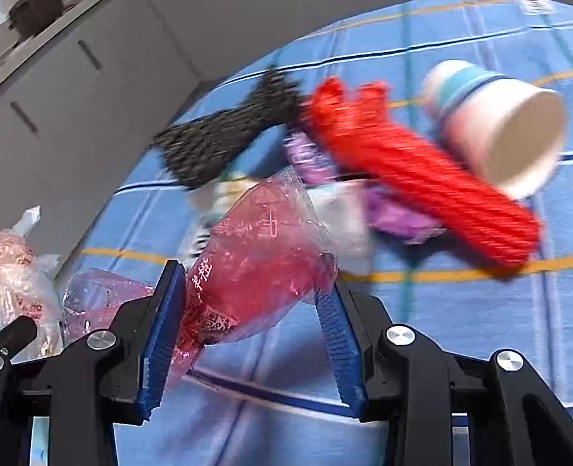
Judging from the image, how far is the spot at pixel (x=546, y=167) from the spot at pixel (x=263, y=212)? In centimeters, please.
Somewhere around 18.5 cm.
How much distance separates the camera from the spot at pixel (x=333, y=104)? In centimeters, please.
About 26.6 cm from the camera.
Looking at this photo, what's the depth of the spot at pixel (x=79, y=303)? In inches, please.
The camera is 6.0 in from the spot at pixel (x=79, y=303).
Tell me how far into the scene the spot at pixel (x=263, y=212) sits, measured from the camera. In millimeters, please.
It's roughly 128 mm from the lens.
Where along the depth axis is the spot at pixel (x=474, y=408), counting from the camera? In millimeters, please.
Estimated at 74 mm.
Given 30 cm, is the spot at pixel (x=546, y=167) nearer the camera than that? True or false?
True.
